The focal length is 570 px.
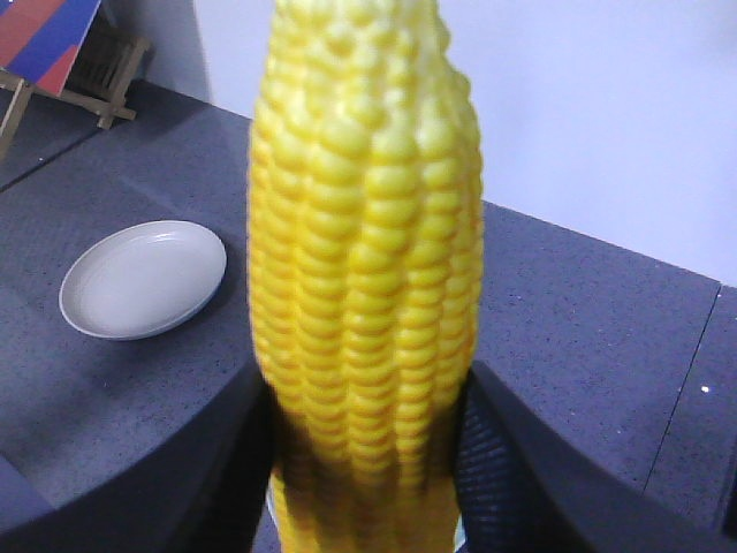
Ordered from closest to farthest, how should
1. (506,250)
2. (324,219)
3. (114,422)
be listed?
(324,219) → (114,422) → (506,250)

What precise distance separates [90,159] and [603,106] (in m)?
0.787

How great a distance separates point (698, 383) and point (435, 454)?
1.905 feet

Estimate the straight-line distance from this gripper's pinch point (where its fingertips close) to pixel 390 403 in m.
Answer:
0.025

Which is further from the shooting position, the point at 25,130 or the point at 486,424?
the point at 25,130

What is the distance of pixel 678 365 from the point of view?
1.900 ft

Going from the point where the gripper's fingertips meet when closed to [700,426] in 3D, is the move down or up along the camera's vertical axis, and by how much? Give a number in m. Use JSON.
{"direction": "down", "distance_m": 0.126}

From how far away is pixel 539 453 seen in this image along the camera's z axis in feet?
0.256

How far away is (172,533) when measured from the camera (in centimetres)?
6.1

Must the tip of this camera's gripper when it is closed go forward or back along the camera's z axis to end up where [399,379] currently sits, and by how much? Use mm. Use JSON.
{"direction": "back", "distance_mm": 29}

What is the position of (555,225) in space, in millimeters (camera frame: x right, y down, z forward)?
(244, -43, 747)

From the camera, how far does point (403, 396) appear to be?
96mm

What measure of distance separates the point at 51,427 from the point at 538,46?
65.3cm

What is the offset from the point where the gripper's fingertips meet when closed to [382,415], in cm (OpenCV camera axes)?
(0.2, -0.3, -2.4)

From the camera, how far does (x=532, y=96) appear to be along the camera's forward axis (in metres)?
0.661

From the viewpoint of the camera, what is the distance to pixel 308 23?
0.238ft

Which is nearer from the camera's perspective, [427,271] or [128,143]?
[427,271]

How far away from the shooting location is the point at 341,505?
0.103m

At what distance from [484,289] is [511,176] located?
0.553 ft

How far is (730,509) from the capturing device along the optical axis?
472 millimetres

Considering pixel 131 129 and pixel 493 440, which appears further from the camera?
pixel 131 129

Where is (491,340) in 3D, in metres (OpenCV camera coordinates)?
(0.133, 0.090, 0.620)

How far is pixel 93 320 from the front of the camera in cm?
68.4

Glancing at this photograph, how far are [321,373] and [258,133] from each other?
39 millimetres

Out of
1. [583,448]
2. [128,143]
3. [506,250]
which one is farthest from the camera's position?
[128,143]

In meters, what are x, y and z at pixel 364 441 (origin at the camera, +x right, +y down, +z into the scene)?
(-0.001, 0.030, 0.093)

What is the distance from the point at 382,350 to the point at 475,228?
0.93 inches
